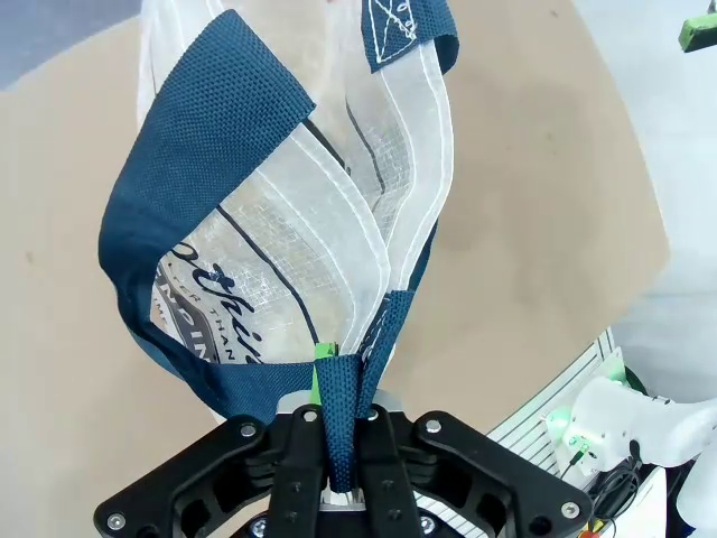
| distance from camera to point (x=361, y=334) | 12.9 cm |
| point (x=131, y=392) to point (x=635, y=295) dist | 68.2 cm |
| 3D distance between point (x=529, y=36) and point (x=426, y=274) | 37.2 cm |
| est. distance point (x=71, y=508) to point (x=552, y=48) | 84.7 cm |
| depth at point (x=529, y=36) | 46.0 cm |
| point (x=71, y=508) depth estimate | 30.8 cm |
